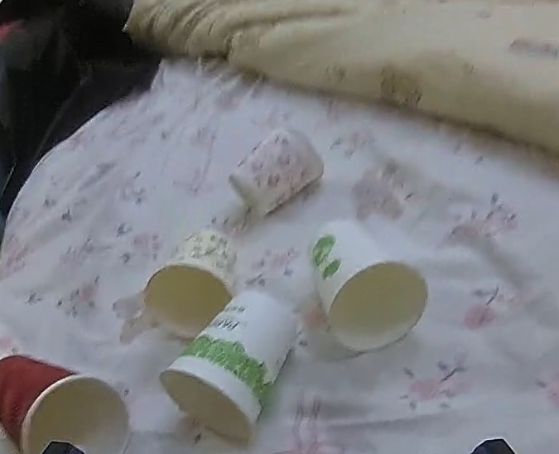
The spot at (317,143) from the spot at (138,311), distance, in millimetres? Number only.
266
Which is nearer to us in this shot, the spot at (216,18) or the spot at (522,296)?
spot at (522,296)
Give me the range from the camera to the spot at (98,27). Report lengths in millimetres. Number only.
1101
Which is farther from the spot the photo was taken from, the spot at (541,177) or the spot at (317,143)?
spot at (317,143)
From where this photo was taken, how far away is the spot at (138,311), in millimetres? Number only.
439
Tell me the distance from the viewpoint to the spot at (50,420). Report lengths in millimetres. Number only.
291
